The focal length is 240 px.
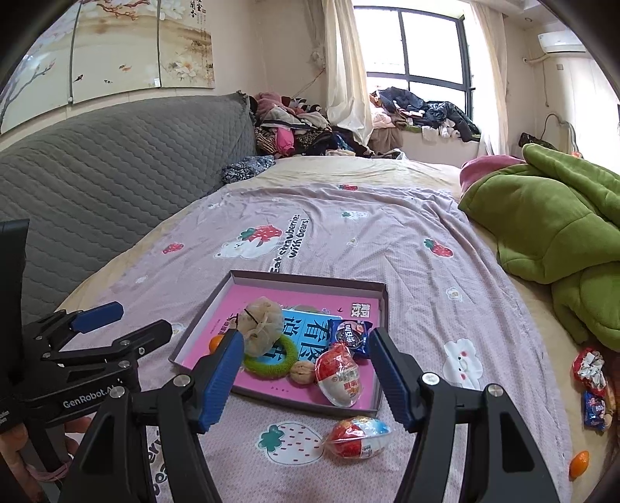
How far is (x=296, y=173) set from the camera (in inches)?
45.77

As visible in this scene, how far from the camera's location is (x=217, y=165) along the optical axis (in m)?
1.19

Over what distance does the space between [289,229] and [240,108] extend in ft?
4.51

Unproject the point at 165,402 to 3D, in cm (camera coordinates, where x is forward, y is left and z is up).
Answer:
(6.0, 4.7, -4.4)

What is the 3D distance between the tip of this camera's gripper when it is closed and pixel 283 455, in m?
0.19

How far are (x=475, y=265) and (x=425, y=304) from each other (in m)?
0.18

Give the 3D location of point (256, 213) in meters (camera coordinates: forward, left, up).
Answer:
(0.726, 0.162, 0.180)

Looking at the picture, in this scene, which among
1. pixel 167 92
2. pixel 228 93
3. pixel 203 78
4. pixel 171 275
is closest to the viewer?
pixel 171 275

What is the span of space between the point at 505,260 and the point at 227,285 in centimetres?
62.6

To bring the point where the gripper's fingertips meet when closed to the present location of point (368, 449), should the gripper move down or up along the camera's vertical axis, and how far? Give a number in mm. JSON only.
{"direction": "down", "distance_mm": 137}

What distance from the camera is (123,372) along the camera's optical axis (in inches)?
3.39

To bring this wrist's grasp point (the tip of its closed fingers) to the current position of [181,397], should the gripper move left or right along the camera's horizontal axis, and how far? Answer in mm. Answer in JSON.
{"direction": "left", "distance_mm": 44}

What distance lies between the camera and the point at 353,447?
179mm

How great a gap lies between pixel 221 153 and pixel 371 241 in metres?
1.12

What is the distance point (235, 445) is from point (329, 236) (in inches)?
19.16

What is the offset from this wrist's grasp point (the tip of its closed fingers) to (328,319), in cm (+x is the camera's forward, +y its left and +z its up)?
(22.7, -3.1, -3.8)

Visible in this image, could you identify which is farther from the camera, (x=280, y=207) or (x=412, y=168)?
(x=412, y=168)

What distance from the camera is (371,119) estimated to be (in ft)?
6.53

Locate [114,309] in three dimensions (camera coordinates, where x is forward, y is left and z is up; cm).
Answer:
(17.2, 18.6, -3.8)

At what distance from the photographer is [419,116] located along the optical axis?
6.673ft

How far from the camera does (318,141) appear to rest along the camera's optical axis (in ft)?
5.49

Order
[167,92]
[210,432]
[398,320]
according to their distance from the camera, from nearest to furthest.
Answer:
1. [210,432]
2. [398,320]
3. [167,92]

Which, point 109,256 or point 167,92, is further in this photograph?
point 167,92

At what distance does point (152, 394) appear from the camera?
0.07m

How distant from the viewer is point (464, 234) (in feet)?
1.66

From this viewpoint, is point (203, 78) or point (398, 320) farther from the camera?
point (203, 78)

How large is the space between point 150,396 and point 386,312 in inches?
13.19
